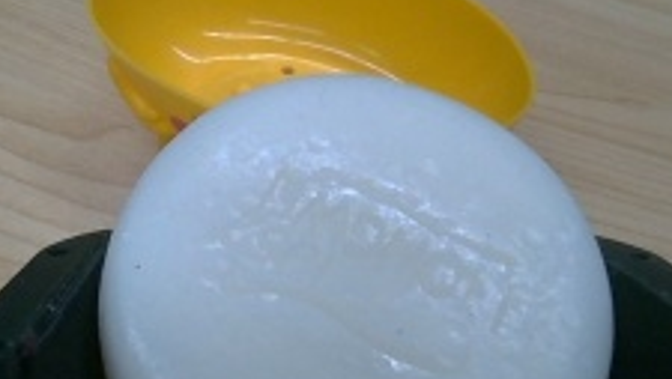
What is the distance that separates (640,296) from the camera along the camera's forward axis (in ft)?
0.272

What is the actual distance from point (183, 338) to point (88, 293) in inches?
0.67

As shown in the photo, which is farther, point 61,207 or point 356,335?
point 61,207

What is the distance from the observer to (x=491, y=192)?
0.081 metres

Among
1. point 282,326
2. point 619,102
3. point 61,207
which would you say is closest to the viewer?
point 282,326

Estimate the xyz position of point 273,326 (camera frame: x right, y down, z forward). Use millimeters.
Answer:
(-7, 16, 73)

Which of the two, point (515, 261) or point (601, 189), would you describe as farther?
point (601, 189)

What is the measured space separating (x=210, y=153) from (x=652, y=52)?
23.6 centimetres

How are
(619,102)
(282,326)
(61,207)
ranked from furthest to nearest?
(619,102), (61,207), (282,326)

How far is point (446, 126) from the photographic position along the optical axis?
0.086 m

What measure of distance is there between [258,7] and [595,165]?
126 millimetres

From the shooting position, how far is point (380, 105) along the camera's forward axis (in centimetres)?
8.6

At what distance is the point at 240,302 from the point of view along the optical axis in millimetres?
74

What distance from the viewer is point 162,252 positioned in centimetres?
7.6

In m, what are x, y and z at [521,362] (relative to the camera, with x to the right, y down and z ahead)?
(0.021, 0.020, 0.073)

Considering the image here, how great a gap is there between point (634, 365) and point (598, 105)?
0.182 meters

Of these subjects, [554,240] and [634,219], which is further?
[634,219]

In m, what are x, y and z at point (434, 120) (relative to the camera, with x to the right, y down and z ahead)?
(0.012, -0.009, 0.086)

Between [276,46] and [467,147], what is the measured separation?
14.5 centimetres

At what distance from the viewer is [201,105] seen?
16.1 centimetres

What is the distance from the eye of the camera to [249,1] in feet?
0.710

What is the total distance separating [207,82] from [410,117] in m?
0.138

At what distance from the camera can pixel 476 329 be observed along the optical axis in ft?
0.243
